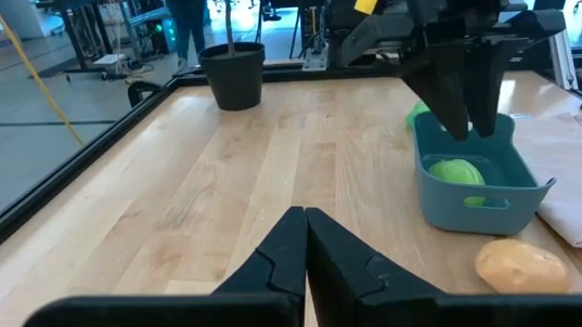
Which is at less depth: the point at (x=41, y=242) or the point at (x=253, y=171)?
point at (x=41, y=242)
Which is at less depth: the point at (x=450, y=148) or the point at (x=462, y=88)?
point at (x=462, y=88)
Which is at less depth: the point at (x=286, y=146) or the point at (x=410, y=280)?
point at (x=410, y=280)
How far away from the viewer does the point at (x=490, y=30) sit? (Unit: millimetres) Leave out the unit.
287
how far apart the point at (x=490, y=30) and the point at (x=41, y=242)
(Unit: millimetres) Leave out the unit.
468
